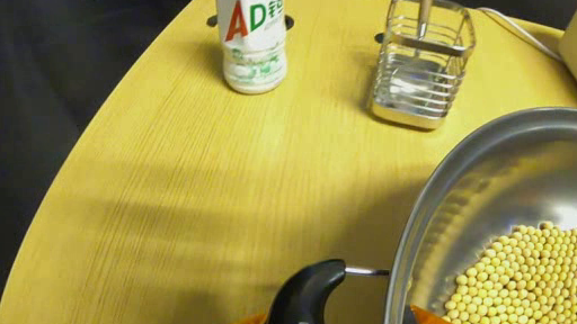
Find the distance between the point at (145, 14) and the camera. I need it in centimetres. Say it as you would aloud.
sixty centimetres

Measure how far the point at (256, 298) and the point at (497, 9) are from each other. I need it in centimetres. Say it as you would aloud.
sixty-eight centimetres

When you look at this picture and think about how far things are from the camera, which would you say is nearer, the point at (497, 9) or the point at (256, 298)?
the point at (256, 298)

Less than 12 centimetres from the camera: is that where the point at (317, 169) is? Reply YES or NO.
NO

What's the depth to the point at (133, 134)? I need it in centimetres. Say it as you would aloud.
thirty centimetres

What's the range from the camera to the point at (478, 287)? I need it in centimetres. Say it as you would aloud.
eighteen centimetres

